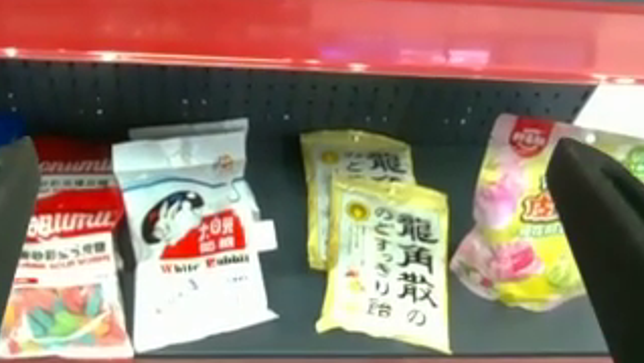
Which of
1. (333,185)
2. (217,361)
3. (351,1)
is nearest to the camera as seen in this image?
(351,1)

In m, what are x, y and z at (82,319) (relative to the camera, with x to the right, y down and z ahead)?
(-0.231, 0.133, 0.617)

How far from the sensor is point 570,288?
2.396 feet

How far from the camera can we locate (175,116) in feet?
2.630

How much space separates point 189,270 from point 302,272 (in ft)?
0.413

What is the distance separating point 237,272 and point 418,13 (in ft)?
1.311

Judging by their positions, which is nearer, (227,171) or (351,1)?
(351,1)

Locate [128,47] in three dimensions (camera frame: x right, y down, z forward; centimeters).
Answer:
(-9.3, -6.3, 30.9)

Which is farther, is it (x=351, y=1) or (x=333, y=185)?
(x=333, y=185)

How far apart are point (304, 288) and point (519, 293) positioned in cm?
22.3

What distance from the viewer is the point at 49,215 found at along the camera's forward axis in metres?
0.648

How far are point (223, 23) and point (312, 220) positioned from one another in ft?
1.479

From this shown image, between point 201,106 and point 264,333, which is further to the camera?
point 201,106

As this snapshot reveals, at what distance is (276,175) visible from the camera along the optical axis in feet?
2.615

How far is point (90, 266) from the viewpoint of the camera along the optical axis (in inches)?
24.95

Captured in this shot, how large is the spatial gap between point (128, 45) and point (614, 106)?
29.19 inches

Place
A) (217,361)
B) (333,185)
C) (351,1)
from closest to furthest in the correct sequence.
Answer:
(351,1) < (217,361) < (333,185)

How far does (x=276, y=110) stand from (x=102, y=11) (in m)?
0.527

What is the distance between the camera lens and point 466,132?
2.909 feet

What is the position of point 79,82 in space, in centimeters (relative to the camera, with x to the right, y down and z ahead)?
(-28.2, -11.4, 74.6)

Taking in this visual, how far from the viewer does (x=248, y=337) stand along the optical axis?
0.650 metres

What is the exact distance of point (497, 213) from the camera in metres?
0.673

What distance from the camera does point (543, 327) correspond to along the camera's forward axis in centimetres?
73.5
